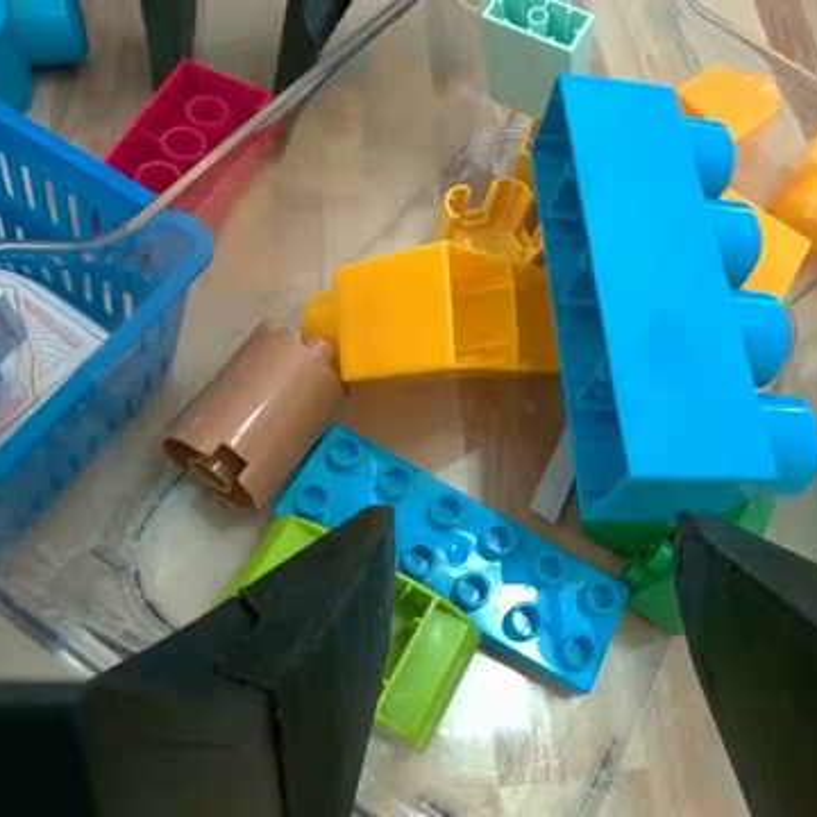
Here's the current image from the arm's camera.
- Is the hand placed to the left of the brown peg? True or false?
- False.
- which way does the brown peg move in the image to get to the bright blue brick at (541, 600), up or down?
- Down.
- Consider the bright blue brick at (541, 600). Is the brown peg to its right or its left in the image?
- Left.
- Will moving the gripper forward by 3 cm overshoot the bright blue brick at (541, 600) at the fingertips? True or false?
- False.
